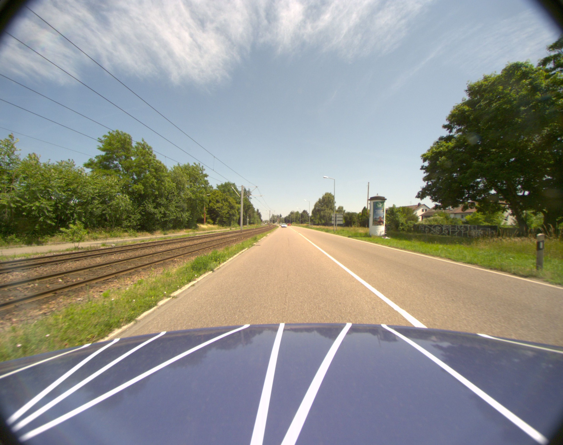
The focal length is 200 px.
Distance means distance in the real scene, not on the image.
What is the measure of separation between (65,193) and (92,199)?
11.5 ft

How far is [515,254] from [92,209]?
28.7 m

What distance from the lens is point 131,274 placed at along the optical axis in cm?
638

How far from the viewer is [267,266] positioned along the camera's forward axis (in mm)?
7799

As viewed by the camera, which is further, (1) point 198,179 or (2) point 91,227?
(1) point 198,179

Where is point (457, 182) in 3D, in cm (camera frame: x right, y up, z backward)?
(1540, 370, -1745)

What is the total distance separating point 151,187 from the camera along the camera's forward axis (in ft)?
89.4

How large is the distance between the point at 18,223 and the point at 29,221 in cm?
184

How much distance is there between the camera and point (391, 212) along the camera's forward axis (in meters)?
35.7

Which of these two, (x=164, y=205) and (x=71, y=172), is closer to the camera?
(x=71, y=172)

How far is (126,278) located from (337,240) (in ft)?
51.6

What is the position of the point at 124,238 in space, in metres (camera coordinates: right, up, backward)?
(-16.31, -1.41, -20.41)

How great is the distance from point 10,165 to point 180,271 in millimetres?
17078

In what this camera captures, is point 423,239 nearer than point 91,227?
Yes

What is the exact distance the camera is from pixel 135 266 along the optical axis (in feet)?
25.8

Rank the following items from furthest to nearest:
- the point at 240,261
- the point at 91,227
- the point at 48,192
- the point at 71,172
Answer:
the point at 91,227 → the point at 71,172 → the point at 48,192 → the point at 240,261

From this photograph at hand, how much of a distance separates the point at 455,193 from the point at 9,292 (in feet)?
82.5

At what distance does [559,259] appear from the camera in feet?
25.7

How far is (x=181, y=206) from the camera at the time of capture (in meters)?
30.4

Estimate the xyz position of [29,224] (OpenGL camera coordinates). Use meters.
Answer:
(-17.95, -0.02, -14.03)

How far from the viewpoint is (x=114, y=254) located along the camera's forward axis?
961 cm

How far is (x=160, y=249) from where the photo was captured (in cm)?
1238

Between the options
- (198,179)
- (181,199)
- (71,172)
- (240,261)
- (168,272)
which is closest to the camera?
(168,272)
